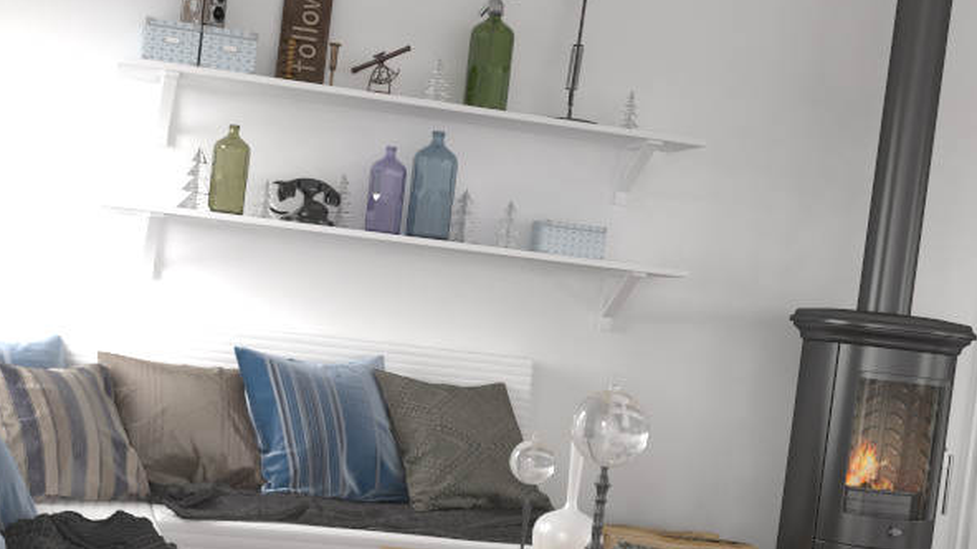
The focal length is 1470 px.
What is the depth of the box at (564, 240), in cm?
465.1
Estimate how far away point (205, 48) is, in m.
4.349
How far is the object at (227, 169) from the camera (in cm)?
439.2
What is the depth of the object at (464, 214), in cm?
461.2
